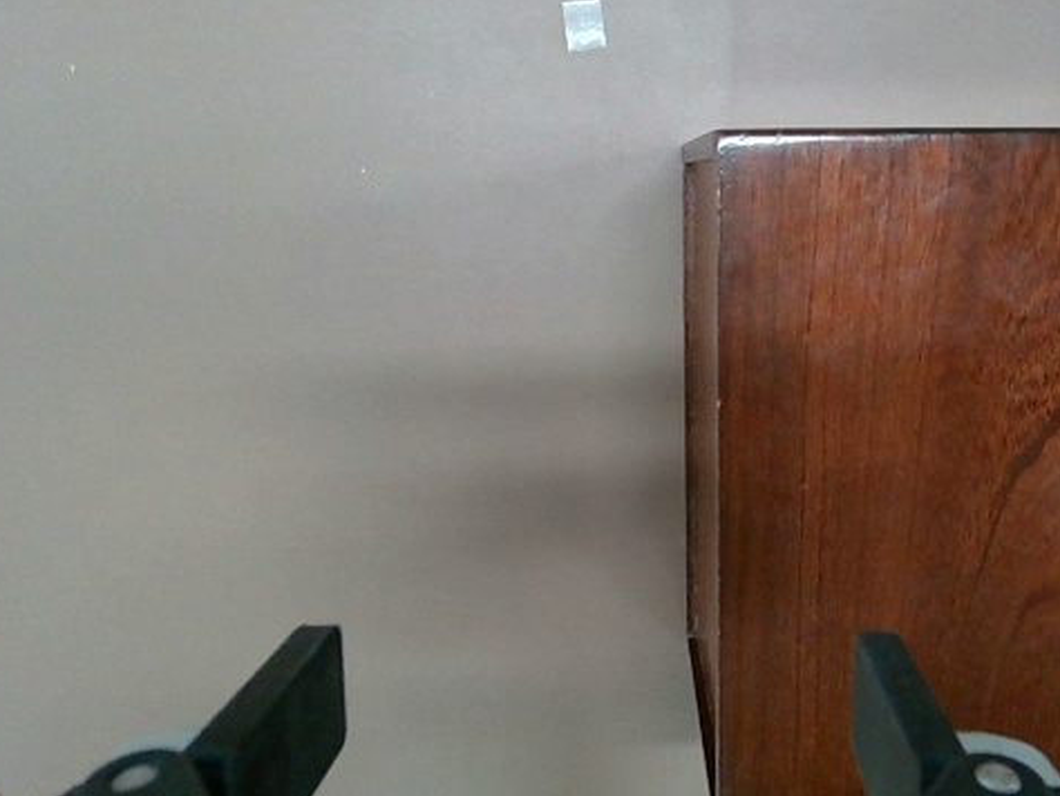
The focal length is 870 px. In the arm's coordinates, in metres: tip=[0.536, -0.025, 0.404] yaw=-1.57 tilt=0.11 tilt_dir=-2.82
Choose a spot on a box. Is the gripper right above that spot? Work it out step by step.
Box: pixel (1007, 450)
Going straight down, the gripper lands at: (618, 300)
Offset right in the image ~ 0.169 m
Offset up in the image ~ -0.036 m
Image right, in the arm's axes = (cos(yaw), sin(yaw)) = (cos(-1.57), sin(-1.57)) = (0.001, -1.000)
Image up, in the arm's axes = (-sin(yaw), cos(yaw)) = (1.000, 0.001)
Move = offset right * image right + offset up * image up = 0.169 * (0.001, -1.000) + (-0.036) * (1.000, 0.001) = (-0.036, -0.169) m
Target = tip + move = (0.536, -0.025) + (-0.036, -0.169) = (0.500, -0.194) m
Distance to move = sqrt((-0.036)**2 + (-0.169)**2) = 0.173 m
Lined up (within 0.02 m)? 0.173 >= 0.02, so no
